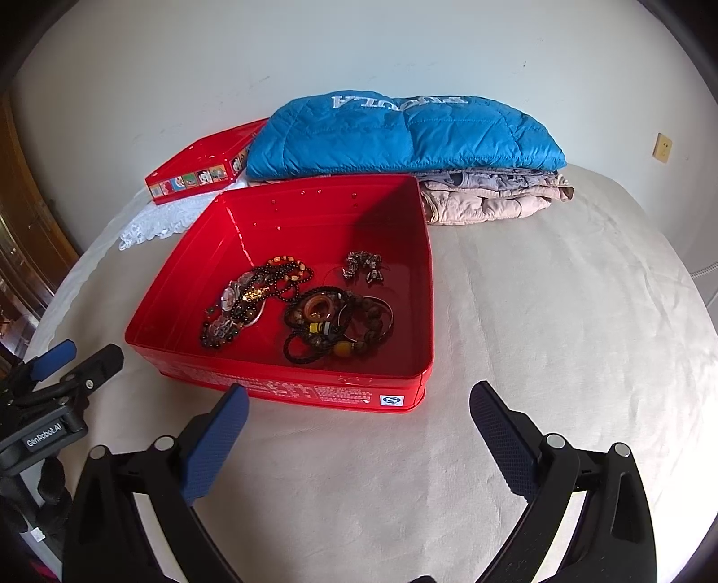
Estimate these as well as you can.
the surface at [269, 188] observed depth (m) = 0.299
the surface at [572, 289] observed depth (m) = 0.242
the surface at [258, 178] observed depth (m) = 0.364
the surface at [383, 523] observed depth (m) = 0.140
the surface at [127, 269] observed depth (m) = 0.352
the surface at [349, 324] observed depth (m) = 0.232
